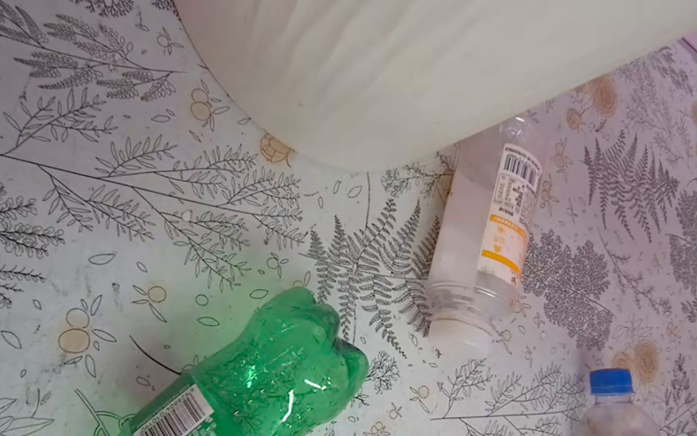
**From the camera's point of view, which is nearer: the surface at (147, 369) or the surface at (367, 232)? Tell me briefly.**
The surface at (147, 369) is closer to the camera.

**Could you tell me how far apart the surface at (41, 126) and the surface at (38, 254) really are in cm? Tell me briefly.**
About 5.7 cm apart.

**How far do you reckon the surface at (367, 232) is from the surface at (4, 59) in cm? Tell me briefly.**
I get 20.2 cm.

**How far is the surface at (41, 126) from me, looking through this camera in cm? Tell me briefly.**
It's about 25.0 cm away.

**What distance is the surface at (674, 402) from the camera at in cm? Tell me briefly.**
It's roughly 45.6 cm from the lens.

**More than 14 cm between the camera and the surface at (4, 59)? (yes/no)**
yes

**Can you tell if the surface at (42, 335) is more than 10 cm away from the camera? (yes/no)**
yes

